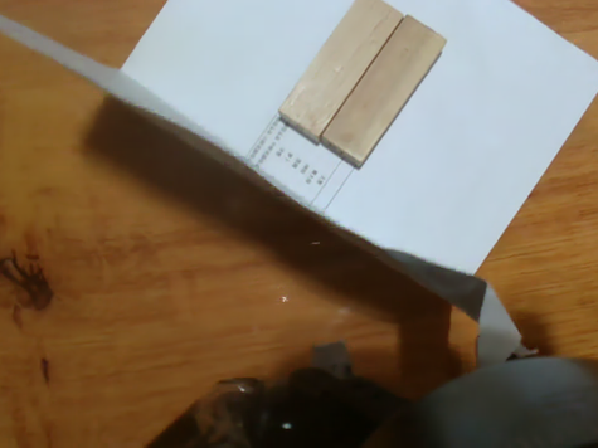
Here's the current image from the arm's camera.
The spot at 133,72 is 0.0 cm above the table.
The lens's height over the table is 29.3 cm.
